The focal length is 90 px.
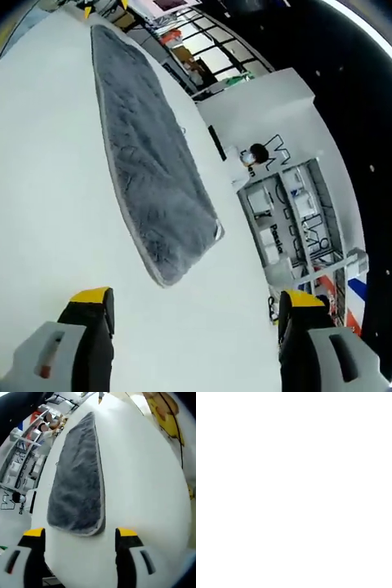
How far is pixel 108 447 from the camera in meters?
0.239

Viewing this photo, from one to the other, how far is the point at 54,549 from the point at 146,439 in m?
0.494

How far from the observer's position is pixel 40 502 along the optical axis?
0.604m

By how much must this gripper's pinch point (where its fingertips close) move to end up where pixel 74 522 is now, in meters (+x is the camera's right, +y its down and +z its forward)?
(-0.040, 0.038, 0.094)

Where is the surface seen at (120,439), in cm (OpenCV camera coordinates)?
(7.2, -14.4, 21.3)

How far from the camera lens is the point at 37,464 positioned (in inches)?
78.41

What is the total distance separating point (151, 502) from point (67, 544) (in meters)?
0.264

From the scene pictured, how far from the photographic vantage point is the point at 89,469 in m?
0.252

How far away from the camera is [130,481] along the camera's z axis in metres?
0.164

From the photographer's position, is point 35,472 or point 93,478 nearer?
point 93,478

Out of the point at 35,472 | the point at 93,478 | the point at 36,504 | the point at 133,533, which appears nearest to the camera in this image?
the point at 133,533

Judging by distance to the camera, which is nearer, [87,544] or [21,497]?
[87,544]

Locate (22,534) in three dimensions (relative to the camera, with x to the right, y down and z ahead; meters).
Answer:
(-2.123, 1.303, 1.511)

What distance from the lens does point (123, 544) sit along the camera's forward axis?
0.072 m

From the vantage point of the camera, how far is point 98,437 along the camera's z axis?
0.299 meters

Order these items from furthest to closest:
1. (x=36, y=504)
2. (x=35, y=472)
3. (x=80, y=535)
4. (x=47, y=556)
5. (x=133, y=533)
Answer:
(x=35, y=472) > (x=36, y=504) > (x=47, y=556) > (x=80, y=535) > (x=133, y=533)

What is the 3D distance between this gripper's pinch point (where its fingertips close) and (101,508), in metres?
0.069

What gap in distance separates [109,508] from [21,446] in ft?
11.027

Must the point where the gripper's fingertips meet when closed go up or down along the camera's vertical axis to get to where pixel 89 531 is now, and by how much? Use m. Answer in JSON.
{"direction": "down", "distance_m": 0.039}

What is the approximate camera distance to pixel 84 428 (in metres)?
0.392

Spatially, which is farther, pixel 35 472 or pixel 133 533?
pixel 35 472

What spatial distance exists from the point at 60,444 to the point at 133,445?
32.73 inches

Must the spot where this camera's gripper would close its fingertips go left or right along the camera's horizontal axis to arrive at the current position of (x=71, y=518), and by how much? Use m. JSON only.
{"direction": "left", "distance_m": 0.051}

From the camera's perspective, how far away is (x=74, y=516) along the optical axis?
22.5 centimetres

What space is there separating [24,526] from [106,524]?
278.3cm

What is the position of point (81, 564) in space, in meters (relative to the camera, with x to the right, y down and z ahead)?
(-0.035, 0.201, 0.166)

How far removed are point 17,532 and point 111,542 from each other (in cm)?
283.3
